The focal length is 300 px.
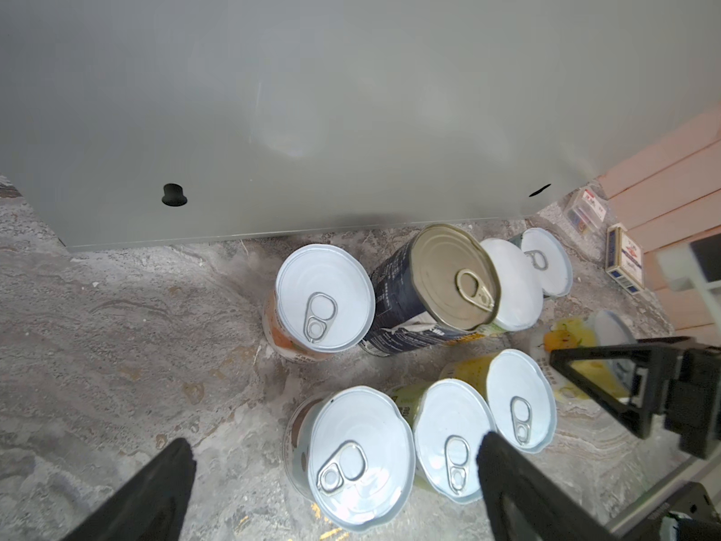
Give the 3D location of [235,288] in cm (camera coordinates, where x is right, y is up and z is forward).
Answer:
(-10.6, -1.5, 24.7)

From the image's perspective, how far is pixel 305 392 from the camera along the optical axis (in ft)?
0.80

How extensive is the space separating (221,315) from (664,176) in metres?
0.77

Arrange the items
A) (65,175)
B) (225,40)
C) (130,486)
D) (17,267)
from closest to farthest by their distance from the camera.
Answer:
(130,486)
(225,40)
(65,175)
(17,267)

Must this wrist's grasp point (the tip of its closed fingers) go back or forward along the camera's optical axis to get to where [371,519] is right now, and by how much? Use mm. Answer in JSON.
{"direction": "forward", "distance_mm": 86}

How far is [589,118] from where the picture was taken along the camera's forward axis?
0.26m

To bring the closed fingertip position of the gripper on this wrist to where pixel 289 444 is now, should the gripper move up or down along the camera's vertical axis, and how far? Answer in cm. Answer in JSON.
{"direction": "down", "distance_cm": 6.4}

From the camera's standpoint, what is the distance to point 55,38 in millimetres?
97

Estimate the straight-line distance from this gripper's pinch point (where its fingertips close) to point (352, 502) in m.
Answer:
0.11

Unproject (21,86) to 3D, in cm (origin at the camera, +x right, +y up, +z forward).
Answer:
(-12.7, 6.5, 10.5)

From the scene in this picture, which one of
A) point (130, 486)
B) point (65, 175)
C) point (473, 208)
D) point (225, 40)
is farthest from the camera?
point (473, 208)

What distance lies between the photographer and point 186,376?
20.9cm

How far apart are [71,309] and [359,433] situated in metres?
0.21

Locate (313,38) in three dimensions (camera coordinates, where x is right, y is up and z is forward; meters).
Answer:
(-0.020, 0.090, 0.128)

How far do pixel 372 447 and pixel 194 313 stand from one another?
15.9cm

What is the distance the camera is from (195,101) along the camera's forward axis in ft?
0.44

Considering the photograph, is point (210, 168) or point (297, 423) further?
point (297, 423)

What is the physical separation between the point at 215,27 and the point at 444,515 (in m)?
0.34

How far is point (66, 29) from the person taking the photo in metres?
0.10

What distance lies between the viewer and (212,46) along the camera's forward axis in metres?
0.12

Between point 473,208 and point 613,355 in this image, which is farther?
point 473,208

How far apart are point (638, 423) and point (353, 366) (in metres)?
0.23

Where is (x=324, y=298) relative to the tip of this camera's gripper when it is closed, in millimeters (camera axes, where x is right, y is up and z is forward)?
(-17, 34, 122)

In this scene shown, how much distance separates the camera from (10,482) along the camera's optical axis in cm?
15.3

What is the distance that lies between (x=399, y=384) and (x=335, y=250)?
13.6 cm

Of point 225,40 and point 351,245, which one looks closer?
point 225,40

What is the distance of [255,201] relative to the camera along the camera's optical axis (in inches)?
8.58
